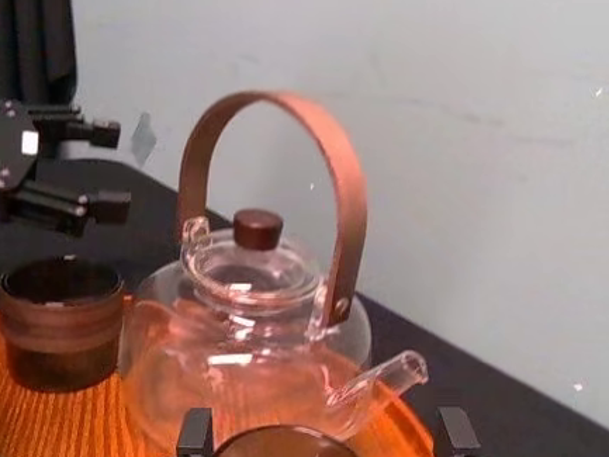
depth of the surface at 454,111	44.0 cm
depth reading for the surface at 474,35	42.1 cm
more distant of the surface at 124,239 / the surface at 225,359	the surface at 124,239
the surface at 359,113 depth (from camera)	51.2 cm
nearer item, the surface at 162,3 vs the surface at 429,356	the surface at 429,356
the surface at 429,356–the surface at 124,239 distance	32.5 cm
